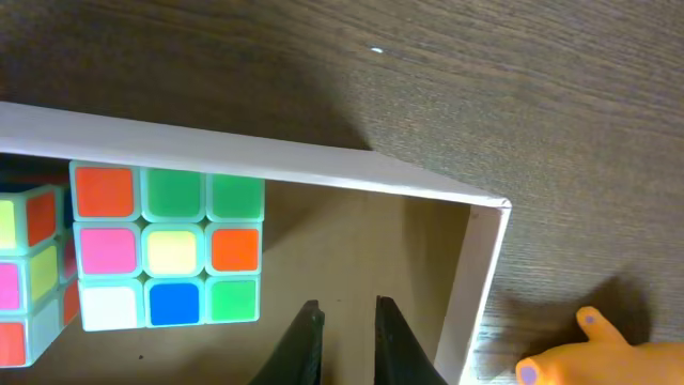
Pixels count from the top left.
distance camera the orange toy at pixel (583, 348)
0.233 m
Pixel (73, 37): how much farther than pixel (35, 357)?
0.029 m
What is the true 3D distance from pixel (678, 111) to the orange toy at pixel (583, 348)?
0.170 m
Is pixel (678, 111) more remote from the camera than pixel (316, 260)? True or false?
true
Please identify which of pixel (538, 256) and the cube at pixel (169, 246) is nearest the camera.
the cube at pixel (169, 246)
